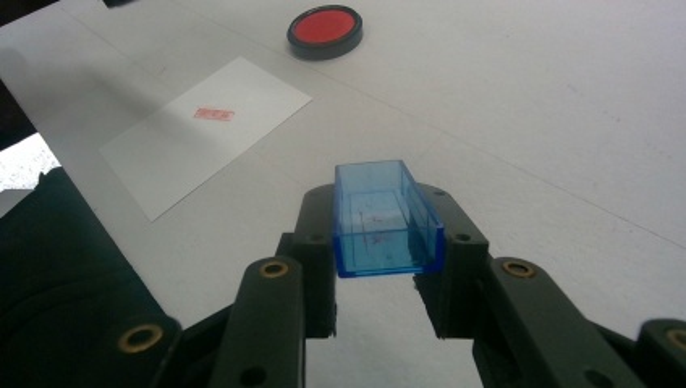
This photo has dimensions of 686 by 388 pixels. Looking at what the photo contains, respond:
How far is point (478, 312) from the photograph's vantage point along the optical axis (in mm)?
75

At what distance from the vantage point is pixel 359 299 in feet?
0.596

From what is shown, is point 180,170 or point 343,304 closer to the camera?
point 343,304

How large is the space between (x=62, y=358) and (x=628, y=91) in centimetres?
38.2

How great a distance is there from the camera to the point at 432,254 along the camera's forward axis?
0.077 metres

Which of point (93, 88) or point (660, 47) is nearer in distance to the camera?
point (660, 47)

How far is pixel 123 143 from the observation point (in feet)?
0.934

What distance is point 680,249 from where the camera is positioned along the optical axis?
0.558 feet

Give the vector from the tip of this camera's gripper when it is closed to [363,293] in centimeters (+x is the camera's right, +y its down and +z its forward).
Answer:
(0.2, 4.3, 7.1)

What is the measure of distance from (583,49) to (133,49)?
1.370ft

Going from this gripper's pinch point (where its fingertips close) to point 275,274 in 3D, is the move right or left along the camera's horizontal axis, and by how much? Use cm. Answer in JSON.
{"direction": "left", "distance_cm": 2.2}

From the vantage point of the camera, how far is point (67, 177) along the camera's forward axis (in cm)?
29.6

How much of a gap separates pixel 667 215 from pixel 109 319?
1.030 feet

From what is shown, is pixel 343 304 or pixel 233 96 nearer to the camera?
pixel 343 304

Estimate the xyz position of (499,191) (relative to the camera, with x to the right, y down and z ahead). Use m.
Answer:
(0.092, -0.002, 0.205)

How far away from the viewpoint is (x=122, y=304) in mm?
211

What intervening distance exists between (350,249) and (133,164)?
0.251 m

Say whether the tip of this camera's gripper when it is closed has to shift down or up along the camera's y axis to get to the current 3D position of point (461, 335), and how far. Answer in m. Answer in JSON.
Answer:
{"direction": "down", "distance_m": 0.024}

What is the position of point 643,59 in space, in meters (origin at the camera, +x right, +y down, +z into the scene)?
(0.213, -0.096, 0.246)

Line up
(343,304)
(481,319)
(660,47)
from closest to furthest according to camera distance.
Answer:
1. (481,319)
2. (343,304)
3. (660,47)

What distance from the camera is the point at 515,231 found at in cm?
18.9

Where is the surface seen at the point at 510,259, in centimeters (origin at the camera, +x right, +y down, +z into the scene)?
(3.6, 1.4, 7.5)

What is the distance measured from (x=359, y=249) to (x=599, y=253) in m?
0.159

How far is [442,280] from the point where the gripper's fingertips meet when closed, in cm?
3.9

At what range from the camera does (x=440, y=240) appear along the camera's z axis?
0.076 metres

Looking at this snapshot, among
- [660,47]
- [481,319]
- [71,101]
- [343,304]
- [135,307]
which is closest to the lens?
[481,319]

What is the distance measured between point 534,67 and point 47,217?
0.385 meters
